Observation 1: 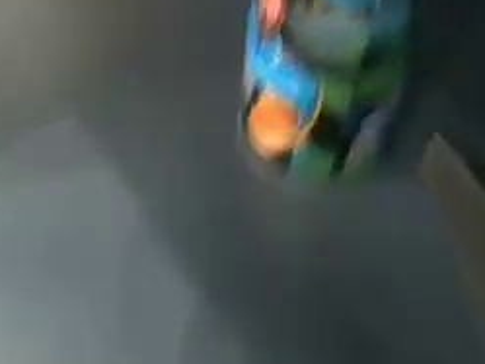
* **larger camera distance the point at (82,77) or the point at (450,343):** The point at (82,77).
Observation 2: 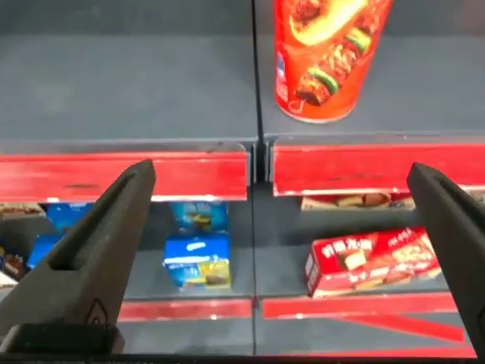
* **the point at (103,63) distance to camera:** 30.0 cm.
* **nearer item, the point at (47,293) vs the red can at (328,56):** The point at (47,293).
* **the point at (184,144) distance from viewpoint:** 24.4 cm.
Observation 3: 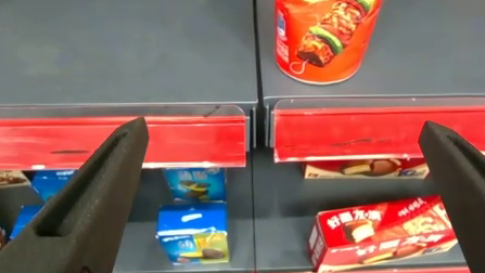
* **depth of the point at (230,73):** 26.1 cm.
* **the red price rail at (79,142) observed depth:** 25.9 cm.
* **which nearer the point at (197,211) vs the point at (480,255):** The point at (480,255).
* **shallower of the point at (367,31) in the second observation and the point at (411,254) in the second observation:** The point at (367,31) in the second observation.
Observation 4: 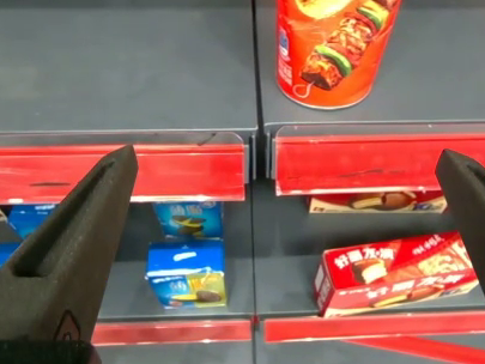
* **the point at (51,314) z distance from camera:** 7.4 cm.
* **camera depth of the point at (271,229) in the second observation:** 56.7 cm.
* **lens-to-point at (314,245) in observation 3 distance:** 49.7 cm.
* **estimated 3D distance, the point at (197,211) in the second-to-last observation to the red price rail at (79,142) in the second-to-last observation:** 24.3 cm.
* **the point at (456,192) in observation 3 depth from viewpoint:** 9.8 cm.
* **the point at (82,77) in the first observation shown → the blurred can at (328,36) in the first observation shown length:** 15.2 cm.
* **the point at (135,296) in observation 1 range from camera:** 26.4 cm.
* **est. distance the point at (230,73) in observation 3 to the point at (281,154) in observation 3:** 7.0 cm.
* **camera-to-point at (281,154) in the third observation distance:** 25.5 cm.
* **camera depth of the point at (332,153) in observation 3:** 25.5 cm.
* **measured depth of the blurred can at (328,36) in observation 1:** 23.2 cm.
